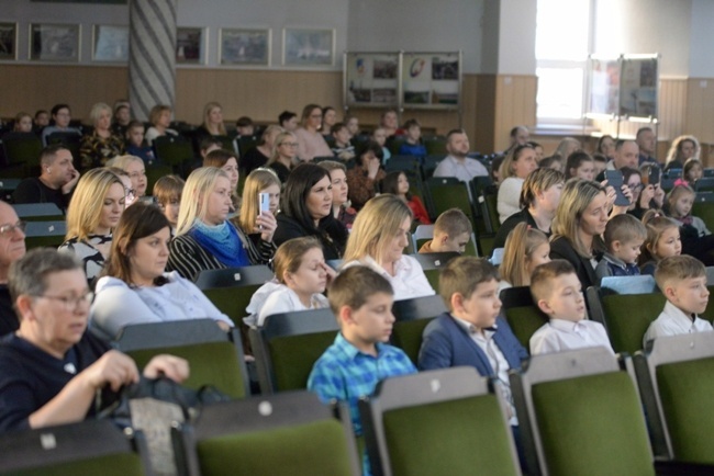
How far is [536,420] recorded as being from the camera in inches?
156

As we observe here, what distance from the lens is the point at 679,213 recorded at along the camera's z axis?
9.95 metres

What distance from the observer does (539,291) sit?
5395 millimetres

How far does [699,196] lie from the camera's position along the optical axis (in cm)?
1099

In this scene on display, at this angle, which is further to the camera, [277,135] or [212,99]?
[212,99]

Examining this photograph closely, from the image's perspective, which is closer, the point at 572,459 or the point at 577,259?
the point at 572,459

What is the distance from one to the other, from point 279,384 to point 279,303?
76cm

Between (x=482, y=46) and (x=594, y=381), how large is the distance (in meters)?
18.1

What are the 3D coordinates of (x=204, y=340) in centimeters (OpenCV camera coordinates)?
(-55, 37, 433)

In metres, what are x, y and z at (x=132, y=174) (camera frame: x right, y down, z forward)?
(-1.48, -0.42, 7.93)

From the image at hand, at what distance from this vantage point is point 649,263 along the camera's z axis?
7.16m

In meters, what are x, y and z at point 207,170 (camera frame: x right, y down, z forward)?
(-0.77, -0.35, 6.20)

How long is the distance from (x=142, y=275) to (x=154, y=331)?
57 centimetres

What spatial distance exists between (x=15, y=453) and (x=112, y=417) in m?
0.43

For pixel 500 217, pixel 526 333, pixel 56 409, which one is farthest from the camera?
pixel 500 217

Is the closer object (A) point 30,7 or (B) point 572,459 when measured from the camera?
(B) point 572,459

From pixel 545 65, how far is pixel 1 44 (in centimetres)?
1024

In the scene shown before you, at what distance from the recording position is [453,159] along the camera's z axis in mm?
12945

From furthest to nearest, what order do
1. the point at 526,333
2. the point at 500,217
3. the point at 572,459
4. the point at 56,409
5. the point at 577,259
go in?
the point at 500,217
the point at 577,259
the point at 526,333
the point at 572,459
the point at 56,409

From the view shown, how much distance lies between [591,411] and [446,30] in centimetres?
1870

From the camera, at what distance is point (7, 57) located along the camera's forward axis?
23.0 metres

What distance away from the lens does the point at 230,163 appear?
324 inches

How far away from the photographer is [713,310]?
6.24 metres
